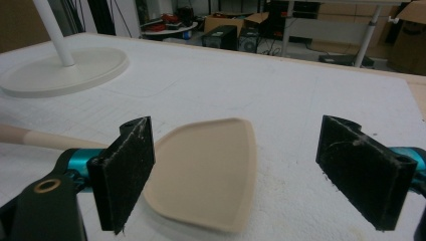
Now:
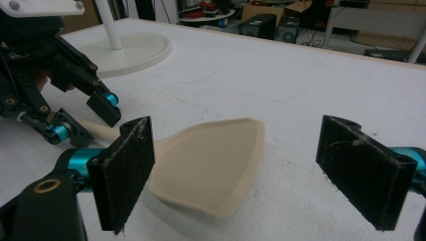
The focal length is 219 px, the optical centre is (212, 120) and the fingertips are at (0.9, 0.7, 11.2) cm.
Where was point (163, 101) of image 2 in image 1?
[119, 117]
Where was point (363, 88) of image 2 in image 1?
[312, 91]
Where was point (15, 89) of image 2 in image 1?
out of view
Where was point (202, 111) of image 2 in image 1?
[159, 124]
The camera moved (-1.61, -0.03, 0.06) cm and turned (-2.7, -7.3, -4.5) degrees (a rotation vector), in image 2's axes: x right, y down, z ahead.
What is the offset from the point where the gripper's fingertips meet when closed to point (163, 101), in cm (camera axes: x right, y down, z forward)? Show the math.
Match in image 1: (119, 117)
Lens distortion: small
Corrected for the turn = (119, 117) rotated by (2.7, 7.3, 4.5) degrees = (151, 101)
Shift in x = 151 - 163 = -12 px
Pixels from centre = 151 - 212 = -61 px
Depth = (focal length · move right - pixels from centre · move ahead) / shift = (219 · (-1.61) - (-61) · 0.06) / (-12) = (-352.59 - (-3.66)) / (-12) = -348.93 / (-12) = 29.1 cm
Right of the camera ≈ -6.6 cm
Down from the camera ≈ -2.4 cm
From the fingertips = (right, down, depth) - fingertips = (-6.6, -2.4, 29.1) - (0.9, 0.7, 11.2) = (-7.5, -3.1, 17.9) cm
Would the fingertips close on that exact spot? no
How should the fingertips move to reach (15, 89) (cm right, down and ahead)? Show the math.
Match in image 1: out of view, so can't triangulate
Estimated depth ≈ 18.4 cm
Right of the camera = (x - centre x) · depth / focal length = (15 - 212) · 18.4 / 219 = -16.6 cm
Down from the camera = (y - centre y) · depth / focal length = (89 - 120) · 18.4 / 219 = -2.6 cm
From the fingertips = (right, down, depth) - fingertips = (-16.6, -2.6, 18.4) - (0.9, 0.7, 11.2) = (-17.5, -3.3, 7.2) cm
Would the fingertips close on that exact spot? no
